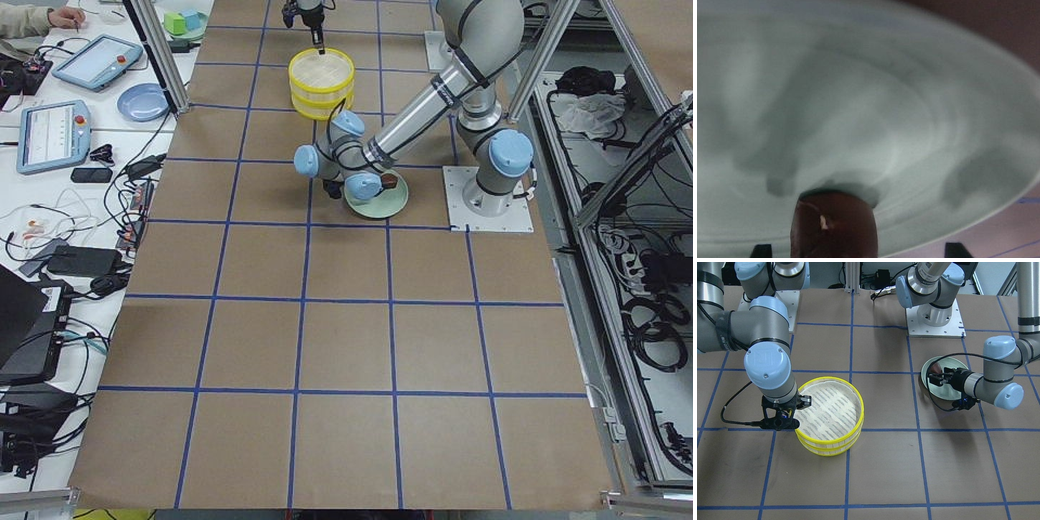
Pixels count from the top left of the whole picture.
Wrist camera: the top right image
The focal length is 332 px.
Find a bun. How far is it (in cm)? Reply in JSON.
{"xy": [832, 240], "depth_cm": 13.8}
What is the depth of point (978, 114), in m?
0.099
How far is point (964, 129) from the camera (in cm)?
11.2
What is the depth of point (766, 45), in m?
0.076
